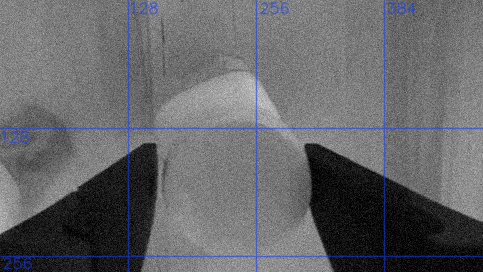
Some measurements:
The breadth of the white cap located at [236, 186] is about 0.037 m.
